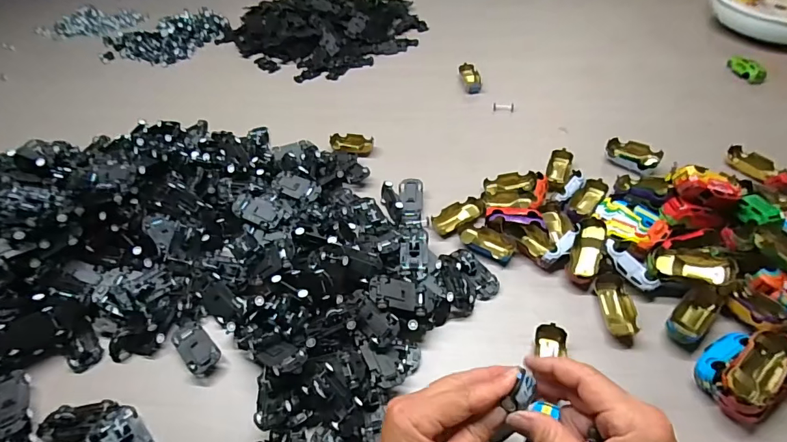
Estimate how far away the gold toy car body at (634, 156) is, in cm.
55.4
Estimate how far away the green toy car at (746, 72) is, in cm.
67.0
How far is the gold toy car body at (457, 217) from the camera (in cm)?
51.3
